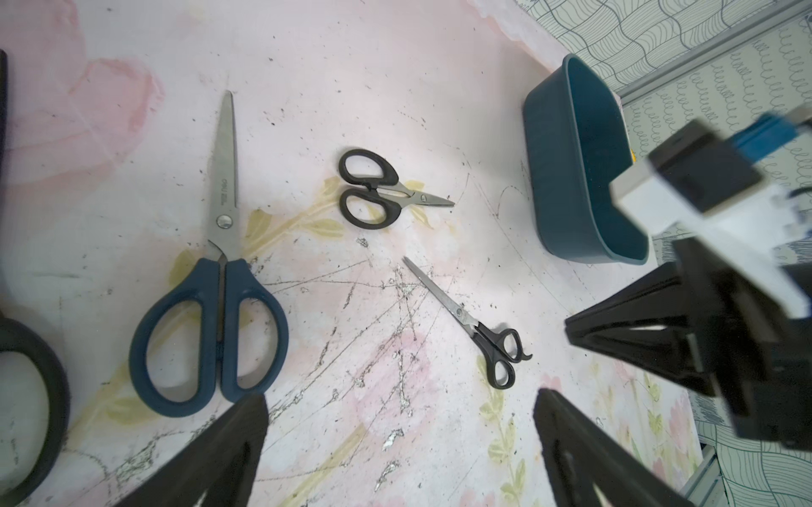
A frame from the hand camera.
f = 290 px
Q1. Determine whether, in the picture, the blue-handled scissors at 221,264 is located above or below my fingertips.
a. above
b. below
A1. a

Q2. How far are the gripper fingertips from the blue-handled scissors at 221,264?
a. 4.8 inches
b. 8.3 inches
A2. a

